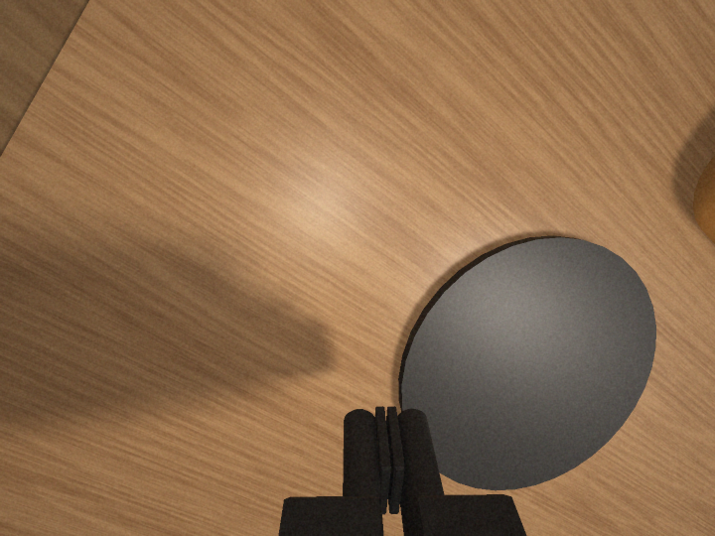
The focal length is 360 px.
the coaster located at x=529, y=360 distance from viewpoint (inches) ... 5
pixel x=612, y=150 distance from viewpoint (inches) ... 5
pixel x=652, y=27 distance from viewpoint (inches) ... 4
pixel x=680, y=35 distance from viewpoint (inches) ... 4
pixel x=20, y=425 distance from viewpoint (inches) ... 4
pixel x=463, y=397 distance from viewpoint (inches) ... 5
